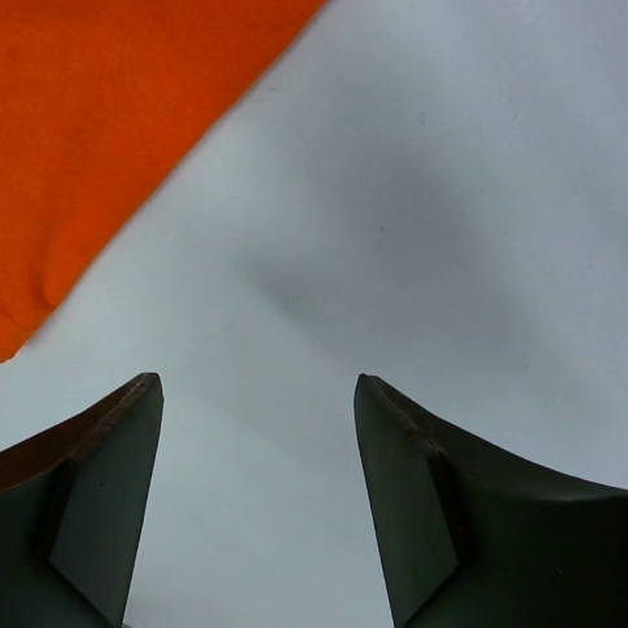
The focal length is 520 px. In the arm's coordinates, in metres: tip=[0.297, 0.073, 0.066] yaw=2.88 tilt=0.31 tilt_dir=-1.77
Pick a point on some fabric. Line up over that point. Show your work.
Fabric: pixel (12, 127)
Going straight down, the gripper lands at: (261, 279)
Offset right in the image ~ -0.083 m
Offset up in the image ~ 0.060 m
Image right, in the arm's axes = (cos(yaw), sin(yaw)) = (cos(2.88), sin(2.88)) = (-0.966, 0.259)
Image up, in the arm's axes = (-sin(yaw), cos(yaw)) = (-0.259, -0.966)
Move = offset right * image right + offset up * image up = -0.083 * (-0.966, 0.259) + 0.060 * (-0.259, -0.966) = (0.065, -0.079) m
New position = tip + move = (0.297, 0.073) + (0.065, -0.079) = (0.362, -0.006) m
Length of the move = sqrt(0.065**2 + (-0.079)**2) = 0.102 m
Lined up before the move (within 0.02 m)? 0.102 >= 0.02, so no
